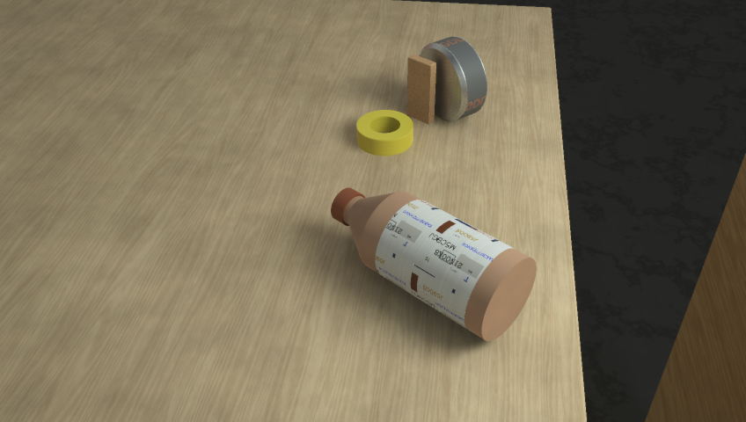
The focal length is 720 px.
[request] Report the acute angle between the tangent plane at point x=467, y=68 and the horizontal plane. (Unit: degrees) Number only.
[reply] 48
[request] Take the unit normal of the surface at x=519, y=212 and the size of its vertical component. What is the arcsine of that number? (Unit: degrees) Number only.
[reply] 90
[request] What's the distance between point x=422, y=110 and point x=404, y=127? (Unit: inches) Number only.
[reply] 1.7
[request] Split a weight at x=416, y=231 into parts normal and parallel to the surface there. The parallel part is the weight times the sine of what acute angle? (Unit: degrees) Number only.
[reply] 25
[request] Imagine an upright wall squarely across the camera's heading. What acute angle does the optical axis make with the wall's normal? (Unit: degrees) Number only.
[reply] 39
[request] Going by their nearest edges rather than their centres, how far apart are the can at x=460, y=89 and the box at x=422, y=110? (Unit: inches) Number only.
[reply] 0.2
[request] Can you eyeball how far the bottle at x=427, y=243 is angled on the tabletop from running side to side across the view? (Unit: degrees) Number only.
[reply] 43
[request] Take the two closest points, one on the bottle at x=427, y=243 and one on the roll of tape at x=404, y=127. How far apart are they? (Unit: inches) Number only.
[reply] 4.4
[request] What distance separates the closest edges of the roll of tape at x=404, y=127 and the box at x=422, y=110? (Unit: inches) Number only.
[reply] 0.9
